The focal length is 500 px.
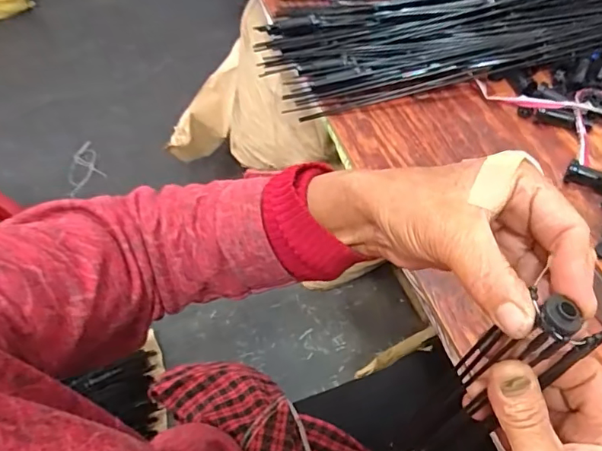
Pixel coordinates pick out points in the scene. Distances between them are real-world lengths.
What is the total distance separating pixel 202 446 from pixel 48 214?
297mm

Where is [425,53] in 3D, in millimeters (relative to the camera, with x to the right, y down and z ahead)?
(161, -216, 647)

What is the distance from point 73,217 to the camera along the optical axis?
1.178 ft

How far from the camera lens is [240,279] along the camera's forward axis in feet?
1.192

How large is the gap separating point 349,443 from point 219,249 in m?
0.359

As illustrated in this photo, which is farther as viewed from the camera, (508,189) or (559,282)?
(508,189)

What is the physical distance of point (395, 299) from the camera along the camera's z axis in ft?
4.437

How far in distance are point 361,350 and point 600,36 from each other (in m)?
0.899

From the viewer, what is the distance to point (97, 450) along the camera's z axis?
250 millimetres

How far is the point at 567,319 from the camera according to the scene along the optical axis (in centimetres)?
19.8

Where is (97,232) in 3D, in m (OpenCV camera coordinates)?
(-0.123, 0.007, 0.344)

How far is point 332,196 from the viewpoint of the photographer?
0.299m

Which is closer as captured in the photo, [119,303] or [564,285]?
[564,285]

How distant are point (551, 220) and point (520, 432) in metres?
0.102

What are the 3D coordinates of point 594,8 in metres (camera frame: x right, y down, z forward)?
(0.371, -0.273, 0.612)

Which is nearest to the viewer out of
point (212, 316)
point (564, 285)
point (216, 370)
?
point (564, 285)

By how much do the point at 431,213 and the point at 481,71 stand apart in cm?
46.3

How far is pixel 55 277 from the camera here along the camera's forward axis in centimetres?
30.2

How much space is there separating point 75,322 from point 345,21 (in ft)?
1.767

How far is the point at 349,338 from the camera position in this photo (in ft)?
4.257

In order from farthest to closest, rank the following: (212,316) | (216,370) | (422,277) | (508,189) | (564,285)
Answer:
(212,316) → (216,370) → (422,277) → (508,189) → (564,285)

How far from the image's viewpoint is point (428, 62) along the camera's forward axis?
0.642 meters

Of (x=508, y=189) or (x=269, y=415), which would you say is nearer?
(x=508, y=189)
